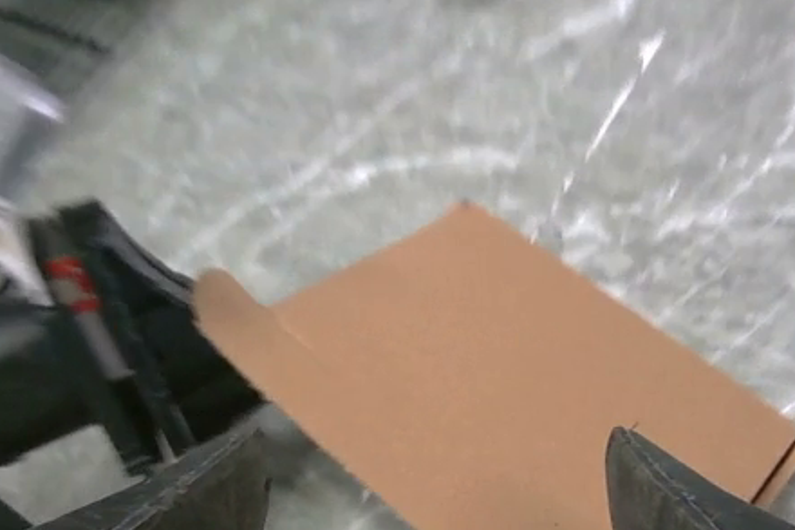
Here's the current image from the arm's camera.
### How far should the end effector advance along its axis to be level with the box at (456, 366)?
Approx. 0.103 metres

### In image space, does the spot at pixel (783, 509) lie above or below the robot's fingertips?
Below

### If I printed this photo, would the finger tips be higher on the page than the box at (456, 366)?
No

